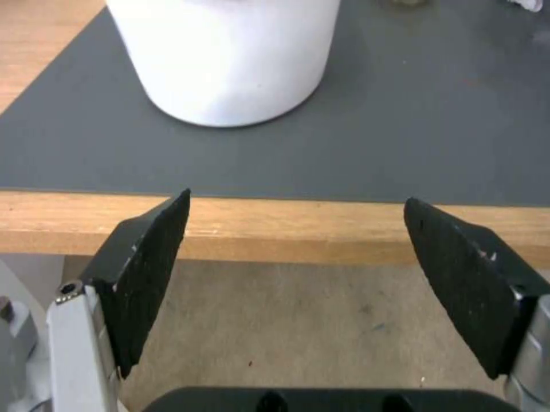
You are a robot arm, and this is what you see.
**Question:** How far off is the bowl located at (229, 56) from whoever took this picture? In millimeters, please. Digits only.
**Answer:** 198

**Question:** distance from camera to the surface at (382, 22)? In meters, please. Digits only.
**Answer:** 0.375

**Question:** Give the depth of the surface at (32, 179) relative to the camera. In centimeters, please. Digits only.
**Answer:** 21.3

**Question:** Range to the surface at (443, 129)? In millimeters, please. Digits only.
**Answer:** 251

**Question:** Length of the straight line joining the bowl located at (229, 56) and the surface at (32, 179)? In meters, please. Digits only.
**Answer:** 0.170

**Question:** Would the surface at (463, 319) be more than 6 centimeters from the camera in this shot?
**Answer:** yes

